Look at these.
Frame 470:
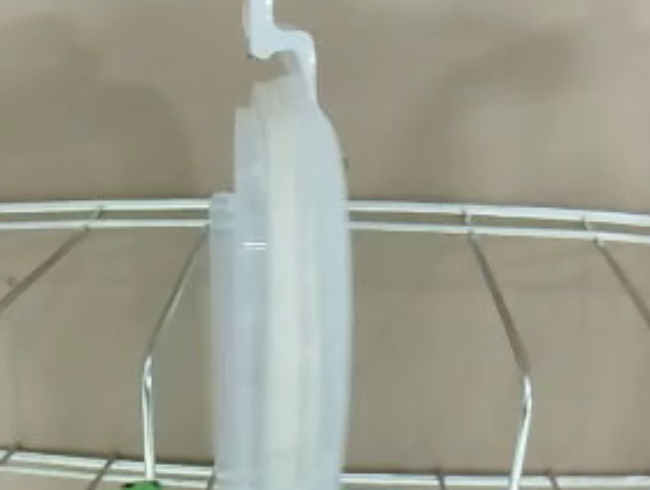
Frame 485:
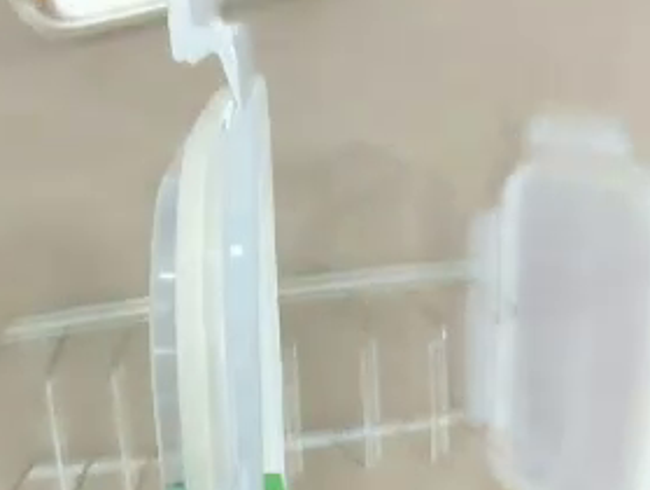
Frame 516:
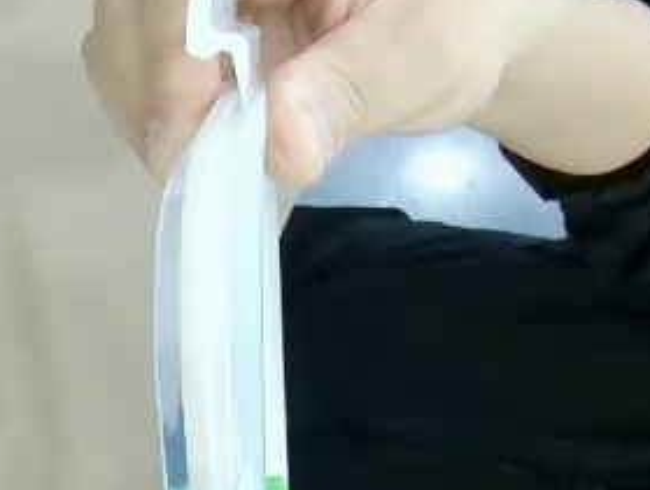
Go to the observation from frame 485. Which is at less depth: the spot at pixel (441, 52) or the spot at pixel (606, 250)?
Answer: spot at pixel (606, 250)
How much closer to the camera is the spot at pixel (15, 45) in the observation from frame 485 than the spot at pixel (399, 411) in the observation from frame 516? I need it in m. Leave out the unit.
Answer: 0.091
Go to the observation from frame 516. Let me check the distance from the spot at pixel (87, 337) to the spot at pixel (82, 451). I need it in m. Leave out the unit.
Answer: 0.070
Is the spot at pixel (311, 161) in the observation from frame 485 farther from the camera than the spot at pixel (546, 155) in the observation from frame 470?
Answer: Yes
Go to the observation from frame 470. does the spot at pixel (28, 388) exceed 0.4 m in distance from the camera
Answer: No
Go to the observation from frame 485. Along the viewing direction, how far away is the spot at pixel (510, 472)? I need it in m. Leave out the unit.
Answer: 0.479
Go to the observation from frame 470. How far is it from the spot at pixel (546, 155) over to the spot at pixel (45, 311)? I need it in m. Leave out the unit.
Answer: 0.165
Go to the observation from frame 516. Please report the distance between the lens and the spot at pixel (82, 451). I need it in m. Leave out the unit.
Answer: 0.488
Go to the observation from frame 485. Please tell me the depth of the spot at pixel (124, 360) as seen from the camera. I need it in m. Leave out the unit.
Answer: 0.472
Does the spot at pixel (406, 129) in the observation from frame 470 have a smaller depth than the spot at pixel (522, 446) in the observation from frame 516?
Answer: Yes
